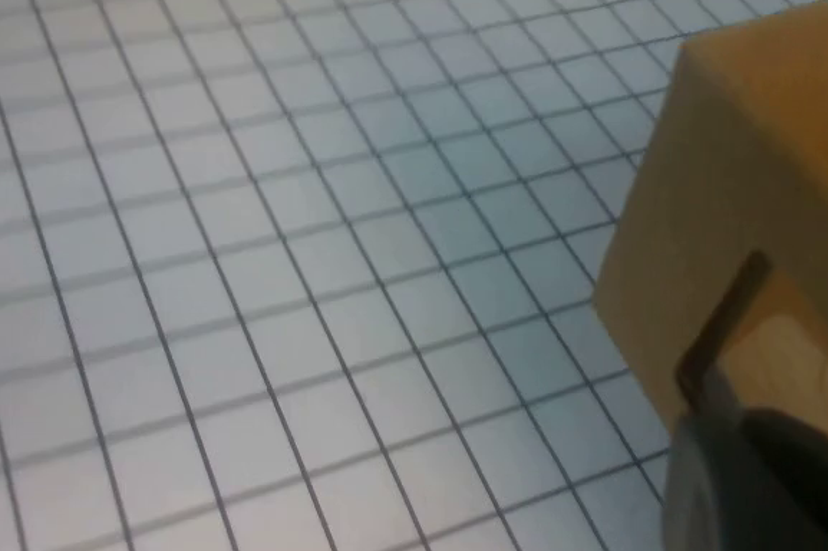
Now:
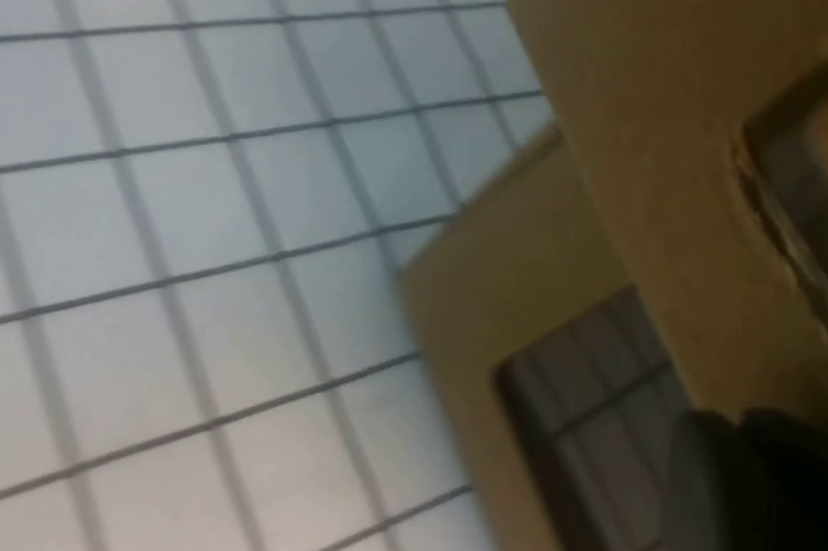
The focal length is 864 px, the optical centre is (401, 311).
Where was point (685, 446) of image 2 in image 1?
on the gripper
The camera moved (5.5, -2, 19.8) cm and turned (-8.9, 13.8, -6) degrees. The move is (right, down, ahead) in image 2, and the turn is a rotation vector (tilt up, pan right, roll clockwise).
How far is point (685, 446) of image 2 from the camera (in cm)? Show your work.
Match in image 1: it moves with the camera, so can't triangulate
Estimated depth ≈ 10.9 cm
